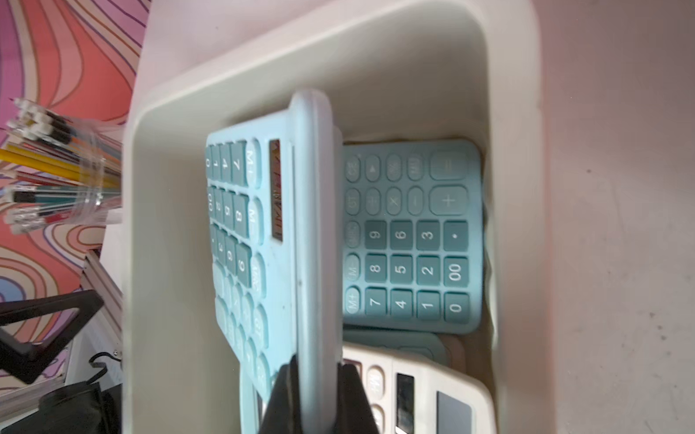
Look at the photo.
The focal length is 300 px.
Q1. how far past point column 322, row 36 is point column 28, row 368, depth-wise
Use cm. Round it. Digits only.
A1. 9

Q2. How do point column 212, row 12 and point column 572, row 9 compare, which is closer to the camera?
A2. point column 572, row 9

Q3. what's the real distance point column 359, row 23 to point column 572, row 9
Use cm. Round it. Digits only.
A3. 17

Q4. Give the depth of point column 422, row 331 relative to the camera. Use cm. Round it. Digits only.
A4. 21

